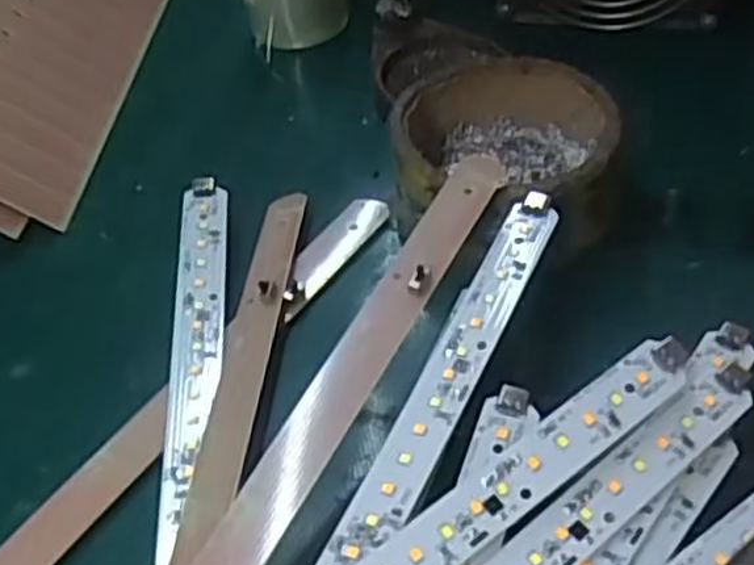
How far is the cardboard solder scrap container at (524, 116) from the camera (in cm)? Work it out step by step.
Opposite edges: (392, 143), (619, 112)
Actual span ≈ 9.0 cm
Span in pixels = √((619 - 392)² + (143 - 112)²) = 229 px
Focal length ≈ 920 px
Distance = focal length · actual span / span in pixels = 920 · 9.0 / 229 = 36.2 cm
